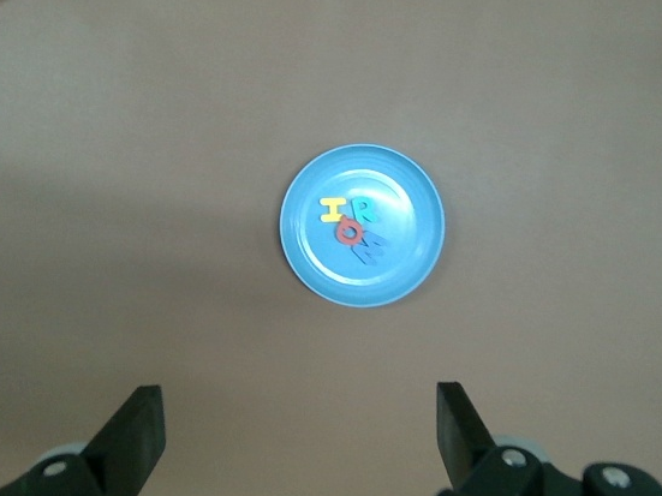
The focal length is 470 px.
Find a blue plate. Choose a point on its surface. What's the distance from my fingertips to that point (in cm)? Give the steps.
Where the fingertips would meet: at (301, 389), depth ~ 16.4 cm
Blue plate: at (362, 211), depth ~ 57.3 cm
Forward = object depth - fingertip depth = 57.3 - 16.4 = 40.9 cm
Right of the fingertips ~ 4.8 cm
Down from the fingertips ~ -7.0 cm
Straight-line distance = sqrt(forward**2 + right**2 + down**2) = sqrt(40.9**2 + 4.8**2 + (-7.0)**2) = 41.8 cm
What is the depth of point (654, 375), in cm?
58.2
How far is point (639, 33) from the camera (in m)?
0.56
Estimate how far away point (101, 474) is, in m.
0.11
